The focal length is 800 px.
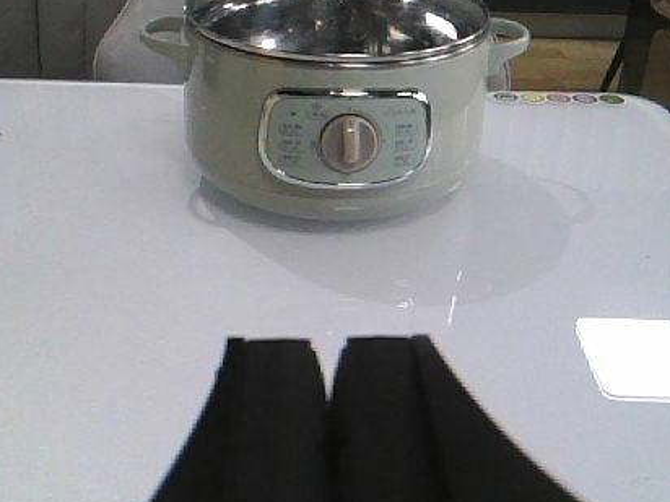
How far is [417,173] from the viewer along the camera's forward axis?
57.3 centimetres

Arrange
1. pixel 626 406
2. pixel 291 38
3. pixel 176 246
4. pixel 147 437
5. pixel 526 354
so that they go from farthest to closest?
pixel 176 246 > pixel 291 38 > pixel 526 354 > pixel 626 406 > pixel 147 437

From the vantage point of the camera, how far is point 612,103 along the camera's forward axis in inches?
33.25

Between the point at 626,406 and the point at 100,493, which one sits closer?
the point at 100,493

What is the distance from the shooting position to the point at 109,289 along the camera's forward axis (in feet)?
1.76

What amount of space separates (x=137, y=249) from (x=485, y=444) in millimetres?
511

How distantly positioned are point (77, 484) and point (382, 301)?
0.729ft

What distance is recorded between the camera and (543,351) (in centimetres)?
49.7

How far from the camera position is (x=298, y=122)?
21.18 inches

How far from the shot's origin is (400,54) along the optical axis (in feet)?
1.75

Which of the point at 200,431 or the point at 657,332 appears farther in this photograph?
the point at 657,332

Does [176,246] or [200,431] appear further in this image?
[176,246]

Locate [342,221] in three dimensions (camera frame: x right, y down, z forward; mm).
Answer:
(6, -23, 621)

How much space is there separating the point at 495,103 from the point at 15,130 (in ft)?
1.56

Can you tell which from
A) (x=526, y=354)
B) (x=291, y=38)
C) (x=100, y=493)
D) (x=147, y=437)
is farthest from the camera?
(x=291, y=38)

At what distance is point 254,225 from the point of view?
2.006ft

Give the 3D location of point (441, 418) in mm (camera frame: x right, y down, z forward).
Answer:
(13, 20, 97)

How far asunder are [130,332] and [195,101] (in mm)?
187

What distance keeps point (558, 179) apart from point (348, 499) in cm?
64.2

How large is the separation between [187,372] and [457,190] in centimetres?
29.9

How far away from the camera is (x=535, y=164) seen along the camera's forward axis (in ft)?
2.35

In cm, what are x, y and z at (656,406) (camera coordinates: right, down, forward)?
(17.9, 8.6, 46.2)

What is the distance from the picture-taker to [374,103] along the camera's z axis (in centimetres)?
53.3
